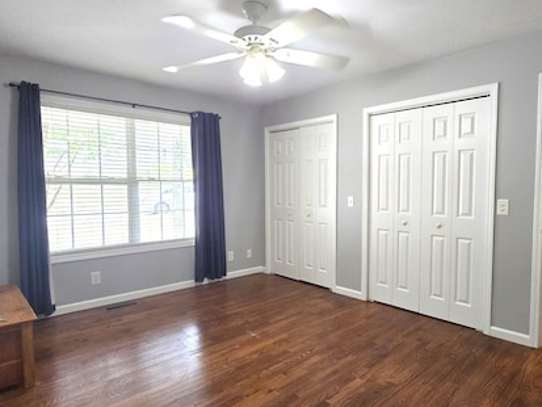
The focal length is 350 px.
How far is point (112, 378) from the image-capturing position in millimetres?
2437

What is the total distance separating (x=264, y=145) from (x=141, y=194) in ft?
5.84

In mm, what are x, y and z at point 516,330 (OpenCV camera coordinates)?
(1986, 1024, 2530)

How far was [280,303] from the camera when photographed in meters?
3.75

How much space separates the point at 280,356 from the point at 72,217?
258 cm

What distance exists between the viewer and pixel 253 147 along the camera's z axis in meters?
5.06

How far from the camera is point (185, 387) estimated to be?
2.25 m

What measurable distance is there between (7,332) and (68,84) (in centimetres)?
239

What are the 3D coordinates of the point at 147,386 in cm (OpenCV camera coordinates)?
(-76, 117, 231)

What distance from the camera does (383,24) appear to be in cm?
244

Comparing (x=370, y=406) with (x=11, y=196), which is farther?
(x=11, y=196)

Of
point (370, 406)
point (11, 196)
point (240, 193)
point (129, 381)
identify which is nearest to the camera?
point (370, 406)

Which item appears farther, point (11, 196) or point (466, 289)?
point (11, 196)

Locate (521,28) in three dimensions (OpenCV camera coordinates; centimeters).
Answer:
(184, -128, 237)

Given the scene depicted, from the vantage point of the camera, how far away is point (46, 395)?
7.51ft

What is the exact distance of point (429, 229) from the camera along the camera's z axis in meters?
3.13

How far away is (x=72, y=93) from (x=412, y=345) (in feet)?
12.8

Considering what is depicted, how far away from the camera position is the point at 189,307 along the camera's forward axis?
3760 millimetres

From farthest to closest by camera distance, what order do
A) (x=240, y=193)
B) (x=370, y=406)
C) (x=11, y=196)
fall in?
(x=240, y=193), (x=11, y=196), (x=370, y=406)

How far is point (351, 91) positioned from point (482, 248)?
2.14 metres

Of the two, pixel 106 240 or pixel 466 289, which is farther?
pixel 106 240

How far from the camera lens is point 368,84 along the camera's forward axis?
364 cm

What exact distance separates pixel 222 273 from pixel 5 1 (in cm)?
324
